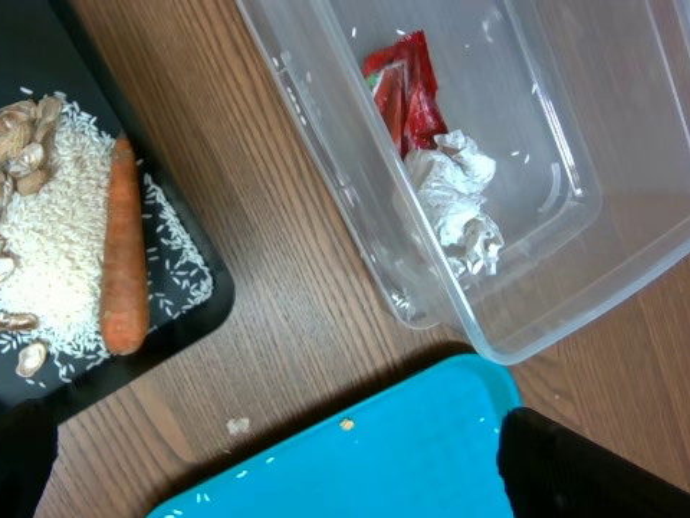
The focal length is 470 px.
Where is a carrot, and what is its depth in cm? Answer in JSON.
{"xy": [125, 307], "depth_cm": 26.3}
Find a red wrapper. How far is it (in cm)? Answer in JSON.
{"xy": [397, 65], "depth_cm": 29.0}
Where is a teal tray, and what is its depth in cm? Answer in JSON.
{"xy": [403, 466], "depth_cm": 35.3}
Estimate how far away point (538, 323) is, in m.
0.25
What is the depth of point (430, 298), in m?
0.33
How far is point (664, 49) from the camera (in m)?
0.26
